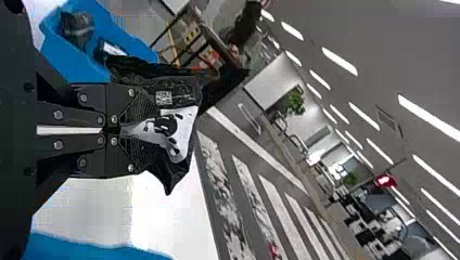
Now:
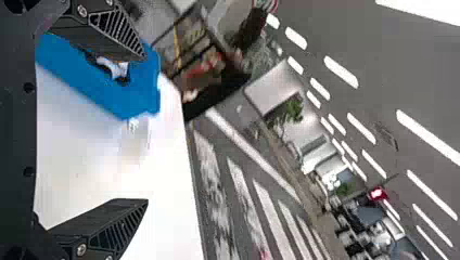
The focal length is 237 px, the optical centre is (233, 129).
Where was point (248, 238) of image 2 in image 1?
[258, 232]
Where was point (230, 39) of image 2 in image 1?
[225, 36]
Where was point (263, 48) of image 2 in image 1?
[259, 42]
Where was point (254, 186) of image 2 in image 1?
[260, 181]
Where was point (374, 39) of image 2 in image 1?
[371, 25]
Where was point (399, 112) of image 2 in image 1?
[401, 97]
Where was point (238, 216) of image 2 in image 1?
[246, 210]
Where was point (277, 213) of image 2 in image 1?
[285, 206]
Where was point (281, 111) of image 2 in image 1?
[282, 104]
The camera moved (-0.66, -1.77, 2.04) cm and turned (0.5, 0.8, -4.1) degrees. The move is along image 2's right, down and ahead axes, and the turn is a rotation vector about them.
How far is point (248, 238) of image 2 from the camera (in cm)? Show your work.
Match in image 1: (258, 232)
Lens distortion: small
With the camera's turn undone = (258, 232) rotated by (-0.5, -0.8, 4.1) degrees = (247, 236)
Disparity in y = 236 - 238 = -2 px, too small to triangulate
Estimated depth ≈ 241.7 cm
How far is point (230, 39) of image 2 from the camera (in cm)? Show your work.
Match in image 1: (225, 36)
Lens distortion: small
With the camera's turn undone = (225, 36) rotated by (-0.5, -0.8, 4.1) degrees = (228, 38)
Disparity in x = 228 - 230 = -2 px, too small to triangulate
Estimated depth ≈ 222.8 cm
